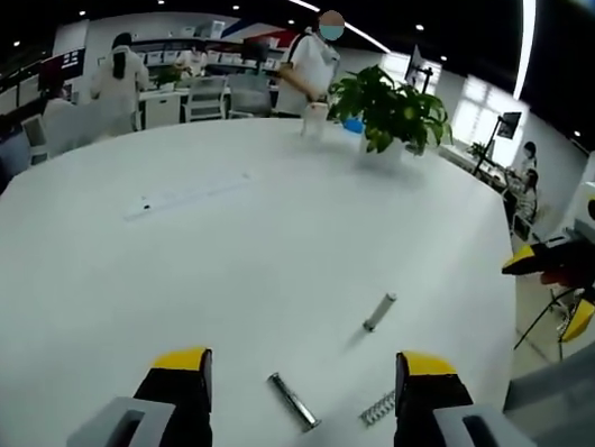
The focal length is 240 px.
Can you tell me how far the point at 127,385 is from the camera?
128mm

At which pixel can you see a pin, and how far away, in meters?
(293, 402), 0.151 meters

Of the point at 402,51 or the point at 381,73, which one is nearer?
the point at 381,73

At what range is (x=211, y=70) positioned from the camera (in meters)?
4.254

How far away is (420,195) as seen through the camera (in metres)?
0.627

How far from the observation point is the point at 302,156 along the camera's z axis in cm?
67.2

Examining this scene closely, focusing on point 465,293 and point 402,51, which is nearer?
point 465,293

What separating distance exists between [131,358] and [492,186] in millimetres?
3292

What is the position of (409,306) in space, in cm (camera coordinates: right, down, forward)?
(14.6, 10.6, 27.2)

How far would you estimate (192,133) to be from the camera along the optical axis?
0.733 m

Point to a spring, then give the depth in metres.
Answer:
(378, 409), 0.151 metres

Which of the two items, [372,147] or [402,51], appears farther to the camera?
[402,51]

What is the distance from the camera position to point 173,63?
363.6 cm

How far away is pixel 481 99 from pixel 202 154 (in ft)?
18.417

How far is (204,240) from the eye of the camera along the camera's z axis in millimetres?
304

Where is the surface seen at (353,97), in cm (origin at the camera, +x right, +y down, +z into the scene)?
(15.8, -37.7, 61.8)

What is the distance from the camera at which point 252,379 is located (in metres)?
0.169

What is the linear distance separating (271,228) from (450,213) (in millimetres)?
528

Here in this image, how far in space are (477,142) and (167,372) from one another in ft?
18.420
